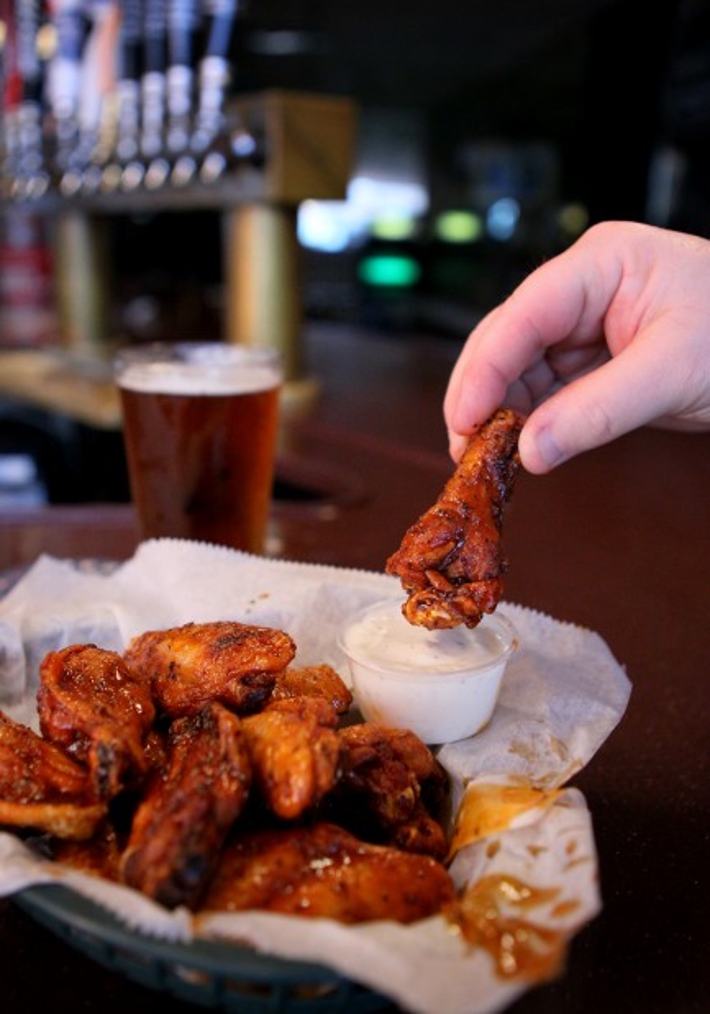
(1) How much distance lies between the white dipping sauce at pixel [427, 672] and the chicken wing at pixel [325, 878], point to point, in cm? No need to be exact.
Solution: 12 cm.
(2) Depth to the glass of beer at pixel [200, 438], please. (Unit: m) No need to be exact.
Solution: 0.81 m.
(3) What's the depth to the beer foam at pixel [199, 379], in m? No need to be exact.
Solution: 0.80 m.
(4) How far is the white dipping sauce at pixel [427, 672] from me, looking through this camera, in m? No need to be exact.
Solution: 0.59 m.
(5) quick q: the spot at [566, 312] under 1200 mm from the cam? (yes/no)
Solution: Yes.
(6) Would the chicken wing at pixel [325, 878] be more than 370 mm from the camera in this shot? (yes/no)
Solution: Yes.
